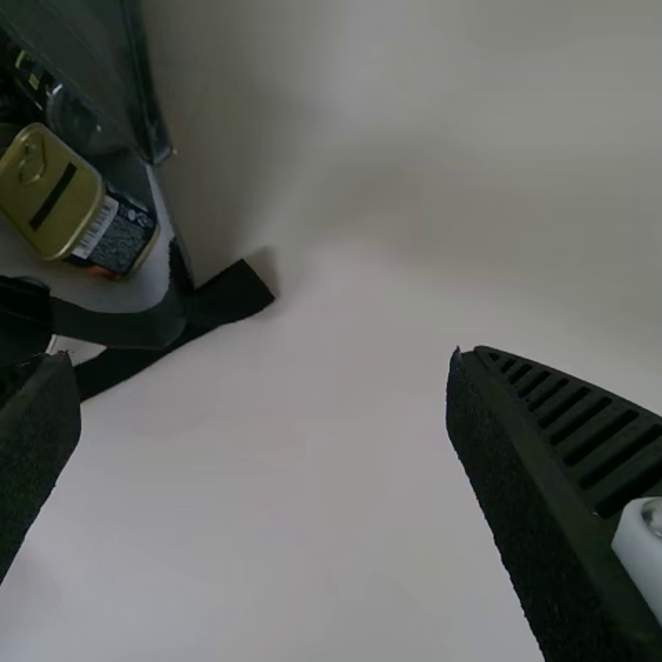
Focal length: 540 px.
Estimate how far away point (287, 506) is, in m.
0.249
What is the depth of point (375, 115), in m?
0.265
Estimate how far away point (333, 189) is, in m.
0.269
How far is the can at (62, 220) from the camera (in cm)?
30.2
